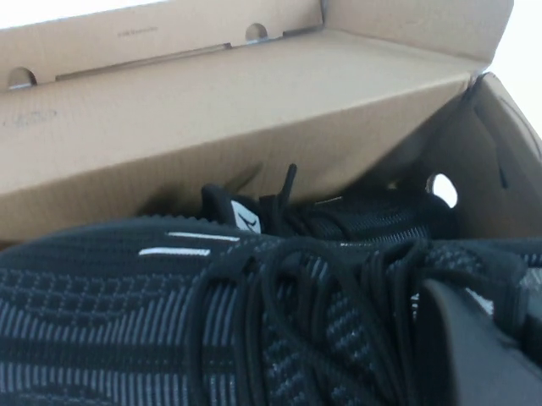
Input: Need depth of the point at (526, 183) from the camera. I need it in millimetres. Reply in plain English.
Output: Relative to the camera, the point at (526, 183) sits at a depth of 289 millimetres.
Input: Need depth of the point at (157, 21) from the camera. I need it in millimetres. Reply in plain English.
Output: Relative to the camera, the point at (157, 21) sits at a depth of 418 millimetres.
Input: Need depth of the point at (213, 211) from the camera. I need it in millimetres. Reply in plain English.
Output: Relative to the camera, the point at (213, 211) sits at a depth of 257 millimetres.
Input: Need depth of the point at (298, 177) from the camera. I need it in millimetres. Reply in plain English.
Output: Relative to the camera, the point at (298, 177) sits at a depth of 318 millimetres.
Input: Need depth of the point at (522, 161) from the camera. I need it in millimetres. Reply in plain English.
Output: Relative to the camera, the point at (522, 161) sits at a depth of 284 millimetres.
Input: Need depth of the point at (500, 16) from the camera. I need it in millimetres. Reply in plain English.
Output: Relative to the camera, the point at (500, 16) sits at a depth of 281 millimetres.
